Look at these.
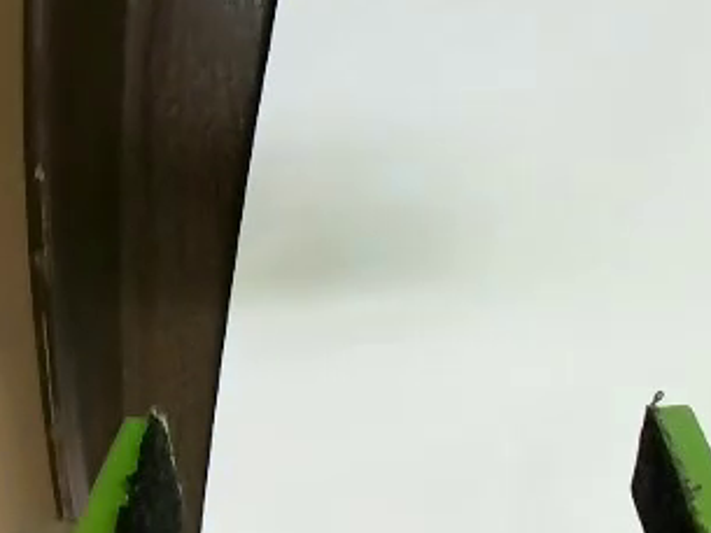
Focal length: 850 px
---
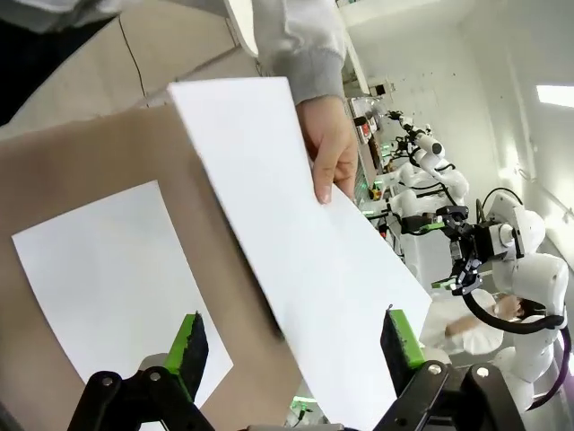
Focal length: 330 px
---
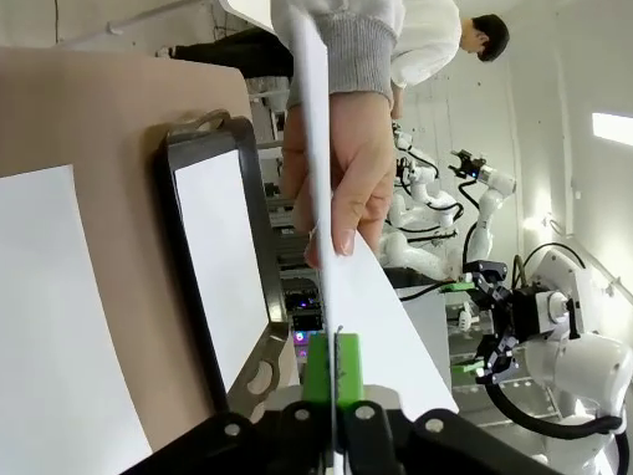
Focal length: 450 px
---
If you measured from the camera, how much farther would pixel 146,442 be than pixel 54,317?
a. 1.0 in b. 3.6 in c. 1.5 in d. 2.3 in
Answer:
b
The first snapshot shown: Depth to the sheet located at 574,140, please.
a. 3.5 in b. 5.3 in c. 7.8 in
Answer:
c
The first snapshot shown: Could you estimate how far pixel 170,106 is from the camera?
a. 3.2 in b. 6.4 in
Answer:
b
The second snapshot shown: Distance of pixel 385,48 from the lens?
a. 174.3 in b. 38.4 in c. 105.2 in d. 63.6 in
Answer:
a
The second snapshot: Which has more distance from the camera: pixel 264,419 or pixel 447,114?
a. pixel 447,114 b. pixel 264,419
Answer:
a
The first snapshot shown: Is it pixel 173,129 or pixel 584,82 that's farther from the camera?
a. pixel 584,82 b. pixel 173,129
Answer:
a
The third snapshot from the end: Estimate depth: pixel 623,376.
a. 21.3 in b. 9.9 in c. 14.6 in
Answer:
b
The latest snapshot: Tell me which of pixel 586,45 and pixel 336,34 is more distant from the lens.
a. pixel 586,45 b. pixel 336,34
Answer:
a
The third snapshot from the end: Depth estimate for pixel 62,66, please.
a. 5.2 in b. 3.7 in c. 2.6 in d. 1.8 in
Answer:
a
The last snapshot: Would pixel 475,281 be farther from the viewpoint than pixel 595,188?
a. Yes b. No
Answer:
b
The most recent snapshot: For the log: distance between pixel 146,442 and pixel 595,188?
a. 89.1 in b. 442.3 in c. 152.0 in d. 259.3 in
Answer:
c
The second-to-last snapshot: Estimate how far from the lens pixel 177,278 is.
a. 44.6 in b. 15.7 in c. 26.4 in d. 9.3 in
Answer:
b
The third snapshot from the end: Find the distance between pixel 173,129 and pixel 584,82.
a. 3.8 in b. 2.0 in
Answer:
a
